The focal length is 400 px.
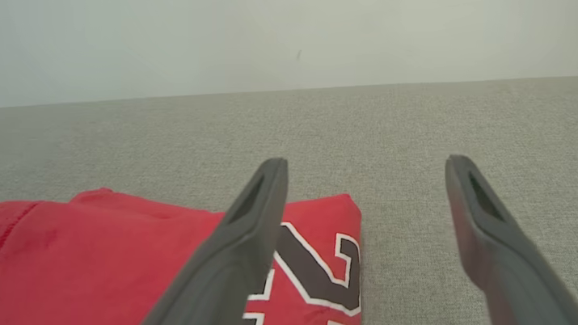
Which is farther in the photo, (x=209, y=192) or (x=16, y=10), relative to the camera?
(x=16, y=10)

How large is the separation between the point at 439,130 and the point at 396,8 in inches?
11.95

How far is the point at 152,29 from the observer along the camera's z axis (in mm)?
668

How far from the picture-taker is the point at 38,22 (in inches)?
27.88

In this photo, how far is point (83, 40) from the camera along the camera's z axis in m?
0.70

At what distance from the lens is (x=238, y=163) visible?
0.34 metres

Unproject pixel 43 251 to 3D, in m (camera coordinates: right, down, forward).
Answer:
(-0.129, 0.047, 0.244)

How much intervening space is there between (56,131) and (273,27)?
31.6 cm

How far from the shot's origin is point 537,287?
0.06 metres

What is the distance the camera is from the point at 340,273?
190 millimetres

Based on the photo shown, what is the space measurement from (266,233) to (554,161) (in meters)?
0.27

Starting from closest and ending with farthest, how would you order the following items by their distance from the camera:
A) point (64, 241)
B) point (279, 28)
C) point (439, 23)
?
point (64, 241), point (439, 23), point (279, 28)

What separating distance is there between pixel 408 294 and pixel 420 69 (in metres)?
0.47

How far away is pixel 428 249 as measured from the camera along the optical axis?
0.22 metres

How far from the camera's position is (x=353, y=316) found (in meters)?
0.18

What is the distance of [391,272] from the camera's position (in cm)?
21.7

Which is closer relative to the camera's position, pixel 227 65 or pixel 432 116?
pixel 432 116

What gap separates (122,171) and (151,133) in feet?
0.21

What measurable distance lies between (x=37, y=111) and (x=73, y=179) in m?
0.23

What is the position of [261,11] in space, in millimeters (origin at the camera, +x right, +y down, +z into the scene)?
(-39, -226, 612)

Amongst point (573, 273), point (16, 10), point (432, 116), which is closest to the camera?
point (573, 273)

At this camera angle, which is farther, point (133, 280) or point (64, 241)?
point (64, 241)

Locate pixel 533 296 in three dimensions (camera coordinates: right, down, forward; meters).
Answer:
(0.042, 0.024, 0.062)
